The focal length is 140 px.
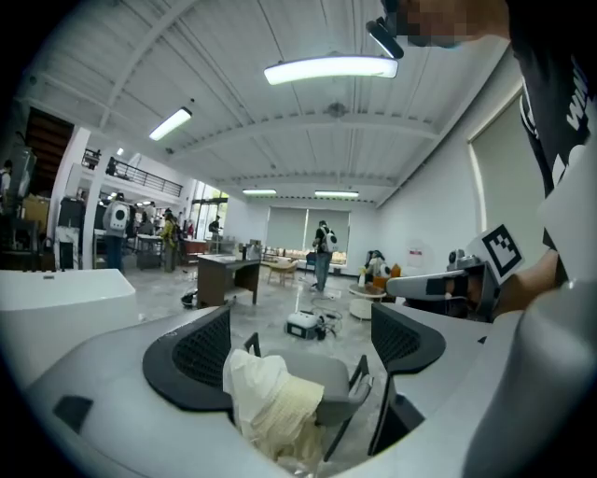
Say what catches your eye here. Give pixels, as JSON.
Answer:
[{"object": "garment", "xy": [270, 401]}]

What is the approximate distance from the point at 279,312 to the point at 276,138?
9.604ft

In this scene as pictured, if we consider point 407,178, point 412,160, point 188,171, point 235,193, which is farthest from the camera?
point 235,193

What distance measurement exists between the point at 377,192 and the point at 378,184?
881mm

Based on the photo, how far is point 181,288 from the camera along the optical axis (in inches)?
75.58

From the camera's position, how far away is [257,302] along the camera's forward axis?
2.170 meters

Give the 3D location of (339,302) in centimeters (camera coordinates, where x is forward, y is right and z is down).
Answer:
(257.0, 73.7, 125.3)

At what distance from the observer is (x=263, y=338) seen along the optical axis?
129.7 cm

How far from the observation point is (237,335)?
1.246m

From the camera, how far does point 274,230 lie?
5215mm

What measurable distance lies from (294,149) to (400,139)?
1.924 meters

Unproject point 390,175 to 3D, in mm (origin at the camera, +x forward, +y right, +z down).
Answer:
(2908, 2140, -1493)

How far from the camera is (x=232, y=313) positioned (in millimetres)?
1671

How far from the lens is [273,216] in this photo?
5.235 meters

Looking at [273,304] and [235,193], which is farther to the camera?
[235,193]

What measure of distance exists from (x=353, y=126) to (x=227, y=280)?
2633 mm

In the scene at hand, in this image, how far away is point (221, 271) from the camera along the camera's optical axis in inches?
54.88

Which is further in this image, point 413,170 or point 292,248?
point 292,248
